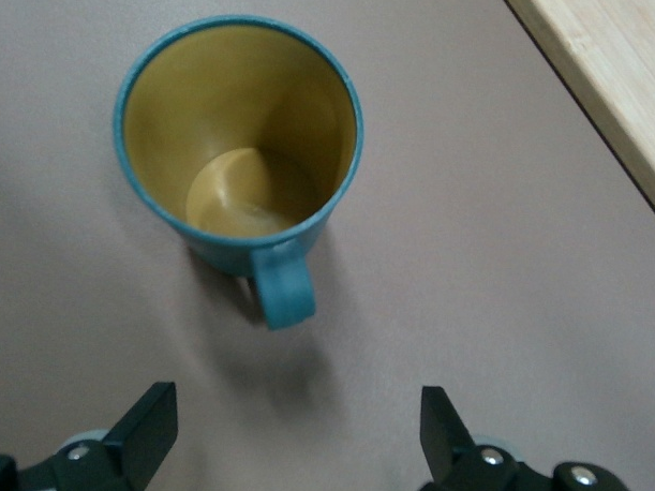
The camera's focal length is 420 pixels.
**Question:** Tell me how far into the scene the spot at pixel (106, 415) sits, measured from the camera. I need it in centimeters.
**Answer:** 19.6 cm

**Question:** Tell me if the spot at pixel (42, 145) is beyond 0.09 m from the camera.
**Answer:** Yep

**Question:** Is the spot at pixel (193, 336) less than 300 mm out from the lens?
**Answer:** Yep

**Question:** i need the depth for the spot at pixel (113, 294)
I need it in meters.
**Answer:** 0.209 m

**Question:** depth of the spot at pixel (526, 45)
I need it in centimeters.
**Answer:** 27.9 cm

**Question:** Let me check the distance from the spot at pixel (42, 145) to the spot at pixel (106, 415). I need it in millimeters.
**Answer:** 145 mm

